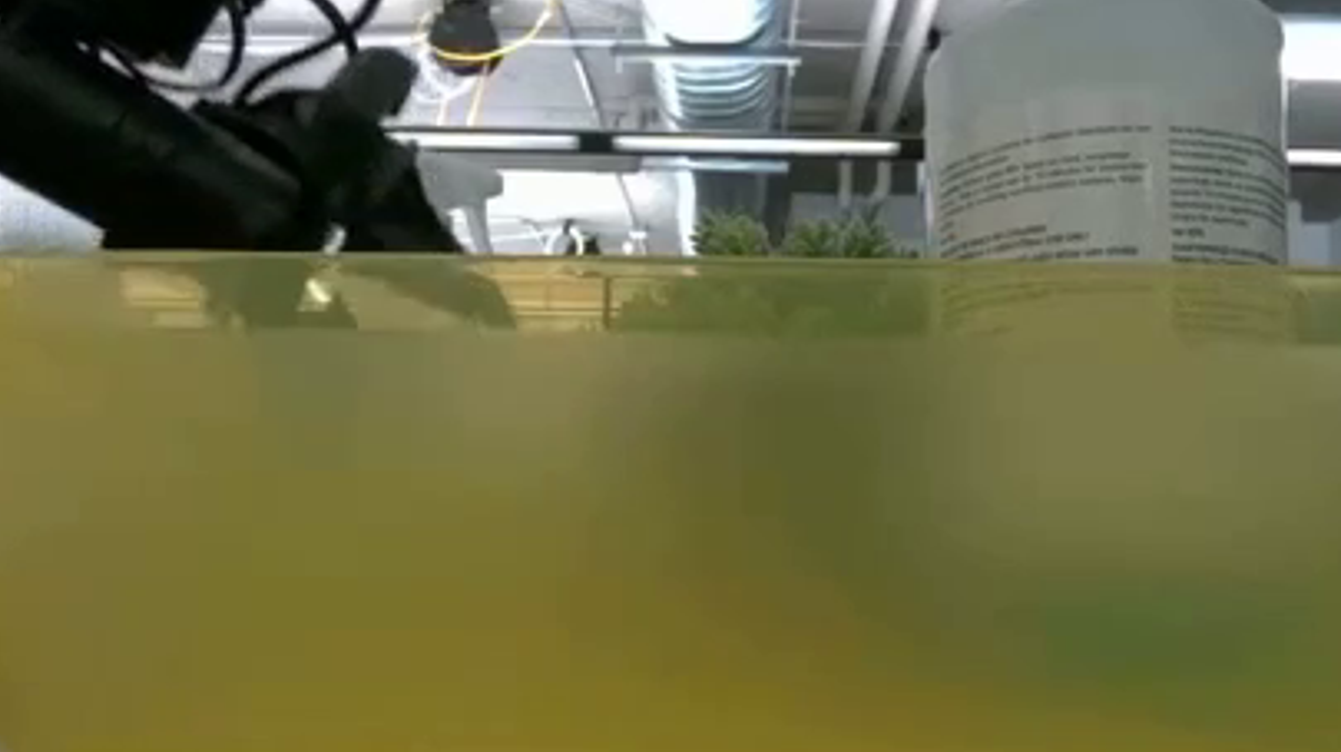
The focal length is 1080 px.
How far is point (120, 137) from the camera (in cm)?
38.8
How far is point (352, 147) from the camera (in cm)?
36.2
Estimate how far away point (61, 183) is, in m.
0.392
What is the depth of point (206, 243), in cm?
40.2
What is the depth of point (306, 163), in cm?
36.9
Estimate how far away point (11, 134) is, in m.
0.382
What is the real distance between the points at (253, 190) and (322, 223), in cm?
2.7
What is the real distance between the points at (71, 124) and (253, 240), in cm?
7.2
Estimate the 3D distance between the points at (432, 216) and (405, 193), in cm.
1.3
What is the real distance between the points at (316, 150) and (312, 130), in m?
0.007
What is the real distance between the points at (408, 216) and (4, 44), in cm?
14.5
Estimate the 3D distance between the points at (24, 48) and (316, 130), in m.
0.119
